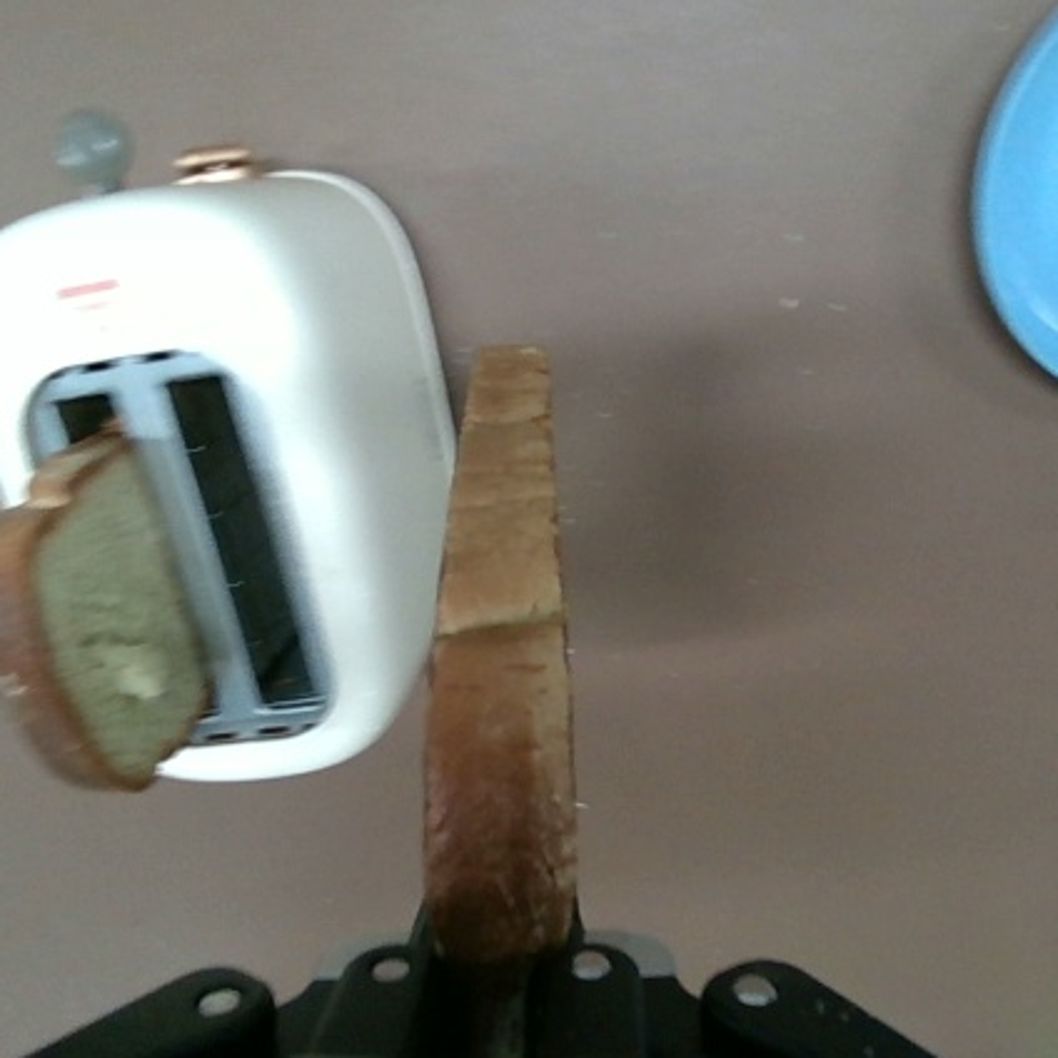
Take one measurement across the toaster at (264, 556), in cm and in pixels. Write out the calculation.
Actual size ≈ 21.2 cm
Endpoints: (142, 188), (333, 761)
Size in pixels = √((333 − 142)² + (761 − 188)²) = 604 px
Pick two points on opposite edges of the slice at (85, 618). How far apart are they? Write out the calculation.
Actual size ≈ 10.7 cm
Endpoints: (40, 467), (137, 787)
Size in pixels = √((137 − 40)² + (787 − 467)²) = 334 px
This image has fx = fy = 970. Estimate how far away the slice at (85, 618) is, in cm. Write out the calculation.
Distance = focal length × actual size / size in pixels = 970 × 10.7 / 334 = 31.1 cm
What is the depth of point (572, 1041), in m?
0.10
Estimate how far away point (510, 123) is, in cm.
43.6
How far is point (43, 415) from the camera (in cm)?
33.3
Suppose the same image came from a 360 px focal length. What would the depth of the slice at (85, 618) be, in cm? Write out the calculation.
Distance = focal length × actual size / size in pixels = 360 × 10.7 / 334 = 11.5 cm
